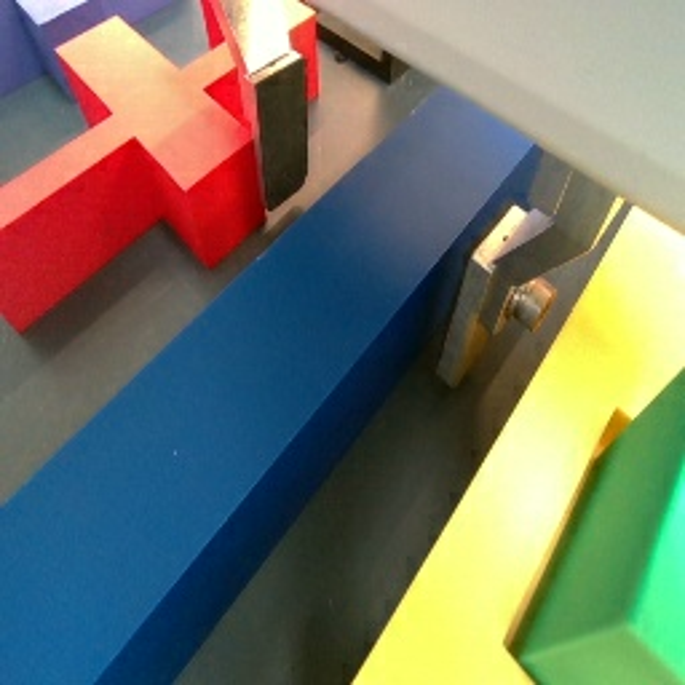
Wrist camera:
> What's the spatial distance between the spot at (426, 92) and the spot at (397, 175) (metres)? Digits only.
0.101
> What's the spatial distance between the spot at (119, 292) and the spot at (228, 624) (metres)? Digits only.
0.099
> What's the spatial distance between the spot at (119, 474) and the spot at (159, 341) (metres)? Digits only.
0.065
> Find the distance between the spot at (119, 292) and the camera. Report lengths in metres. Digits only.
0.155
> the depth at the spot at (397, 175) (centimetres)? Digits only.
12.8
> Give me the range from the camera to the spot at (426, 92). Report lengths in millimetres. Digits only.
208
